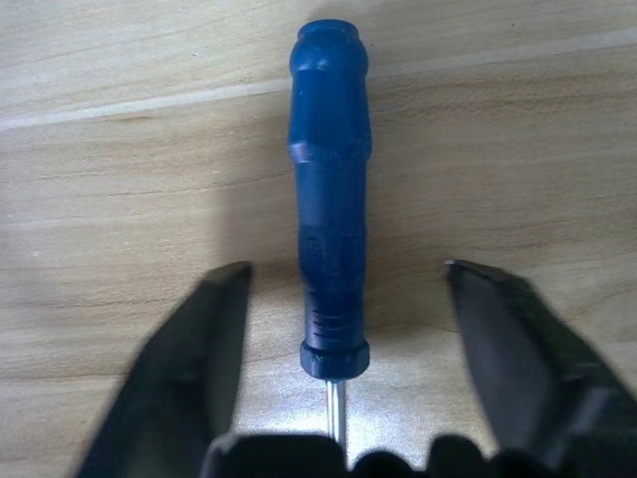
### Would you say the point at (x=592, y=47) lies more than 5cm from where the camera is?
yes

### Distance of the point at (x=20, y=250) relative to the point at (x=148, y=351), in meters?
0.086

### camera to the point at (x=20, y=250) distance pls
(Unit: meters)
0.125

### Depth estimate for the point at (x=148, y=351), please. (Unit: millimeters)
72

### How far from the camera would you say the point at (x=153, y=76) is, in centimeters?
11.7

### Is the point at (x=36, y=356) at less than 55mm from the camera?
no

